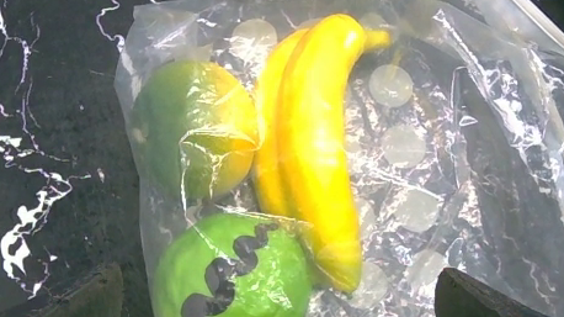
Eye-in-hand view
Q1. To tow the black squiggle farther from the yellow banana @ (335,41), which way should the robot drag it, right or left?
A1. left

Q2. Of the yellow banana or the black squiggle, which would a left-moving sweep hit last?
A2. the black squiggle

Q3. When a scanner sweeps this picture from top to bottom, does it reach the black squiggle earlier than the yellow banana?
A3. no

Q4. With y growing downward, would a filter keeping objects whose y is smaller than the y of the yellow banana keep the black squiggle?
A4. no

